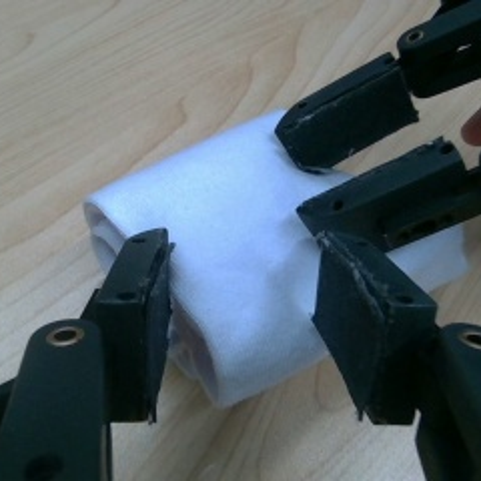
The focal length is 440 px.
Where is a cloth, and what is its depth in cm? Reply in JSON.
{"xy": [225, 191], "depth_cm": 12.6}
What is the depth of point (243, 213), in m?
0.123
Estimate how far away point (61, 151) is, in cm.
18.3
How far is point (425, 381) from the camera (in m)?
0.067
